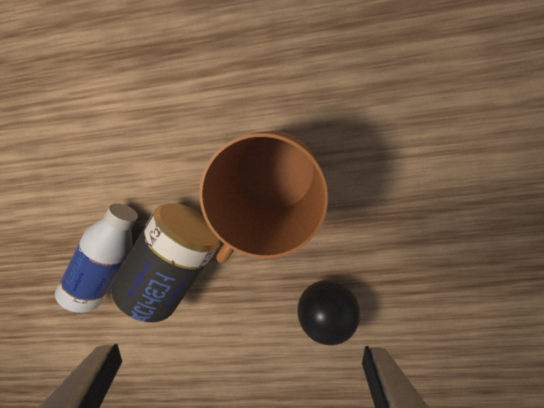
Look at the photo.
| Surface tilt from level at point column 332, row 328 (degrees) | 8 deg |
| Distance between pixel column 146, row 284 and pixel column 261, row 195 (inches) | 5.7 inches |
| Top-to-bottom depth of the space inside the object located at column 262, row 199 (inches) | 4.1 inches |
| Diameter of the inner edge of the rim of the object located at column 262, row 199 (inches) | 3.5 inches |
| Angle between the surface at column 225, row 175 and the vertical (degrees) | 3 deg |
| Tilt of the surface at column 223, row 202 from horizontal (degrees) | 87 deg |
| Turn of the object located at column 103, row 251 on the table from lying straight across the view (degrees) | 57 deg |
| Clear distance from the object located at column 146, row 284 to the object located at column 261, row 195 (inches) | 0.4 inches |
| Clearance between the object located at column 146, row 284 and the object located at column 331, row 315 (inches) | 4.1 inches |
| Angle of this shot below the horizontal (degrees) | 72 deg |
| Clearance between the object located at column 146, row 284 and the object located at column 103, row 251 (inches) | 0.2 inches |
